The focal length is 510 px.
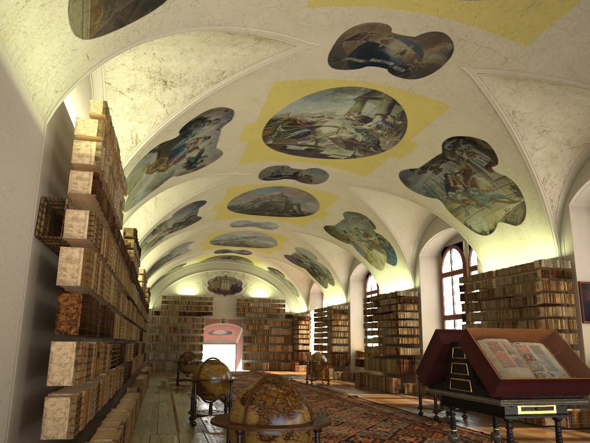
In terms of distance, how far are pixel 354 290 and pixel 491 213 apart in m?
13.8

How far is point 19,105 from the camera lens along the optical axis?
4.85m

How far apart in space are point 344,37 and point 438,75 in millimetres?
2505

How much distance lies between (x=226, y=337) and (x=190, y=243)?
41.8ft

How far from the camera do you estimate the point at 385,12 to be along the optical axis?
354 inches

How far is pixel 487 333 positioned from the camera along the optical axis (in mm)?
5991

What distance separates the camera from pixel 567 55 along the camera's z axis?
9.33m

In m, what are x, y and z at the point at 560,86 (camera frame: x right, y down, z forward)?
(5.34, -2.91, 10.28)

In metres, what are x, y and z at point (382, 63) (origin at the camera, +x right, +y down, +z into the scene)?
(1.82, -3.50, 10.67)

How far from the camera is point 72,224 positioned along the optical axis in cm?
615

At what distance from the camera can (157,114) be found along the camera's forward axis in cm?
1016

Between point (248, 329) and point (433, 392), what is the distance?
28.9 m

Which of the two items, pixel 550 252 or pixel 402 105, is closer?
pixel 402 105

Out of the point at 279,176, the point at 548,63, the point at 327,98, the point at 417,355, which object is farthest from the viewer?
the point at 417,355

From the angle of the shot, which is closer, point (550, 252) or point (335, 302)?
point (550, 252)

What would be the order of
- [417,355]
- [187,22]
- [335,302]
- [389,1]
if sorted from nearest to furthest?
[187,22] < [389,1] < [417,355] < [335,302]

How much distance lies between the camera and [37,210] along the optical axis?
6.09 m

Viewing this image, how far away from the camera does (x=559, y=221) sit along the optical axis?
42.7 ft

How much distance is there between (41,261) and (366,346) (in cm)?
1785

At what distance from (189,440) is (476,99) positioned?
9253 mm

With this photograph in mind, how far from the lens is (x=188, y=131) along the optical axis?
455 inches

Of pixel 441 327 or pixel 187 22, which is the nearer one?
pixel 187 22

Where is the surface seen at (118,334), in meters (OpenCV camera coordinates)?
(-3.70, 2.15, 10.72)
